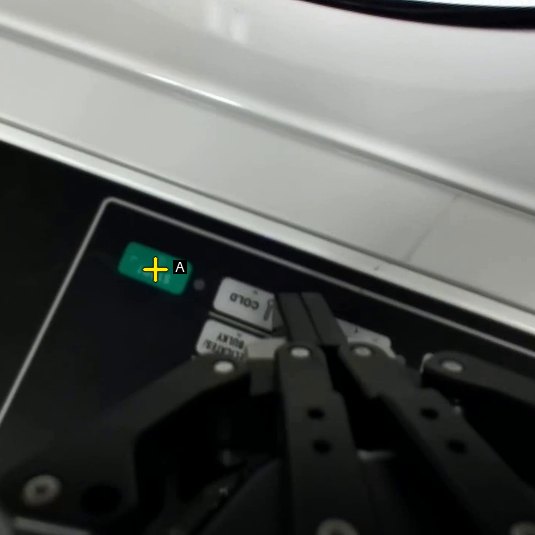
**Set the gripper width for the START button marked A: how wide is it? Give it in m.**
Around 0.013 metres across.

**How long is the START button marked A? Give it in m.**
It's 0.025 metres long.

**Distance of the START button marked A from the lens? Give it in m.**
The camera is 0.186 metres from the START button marked A.

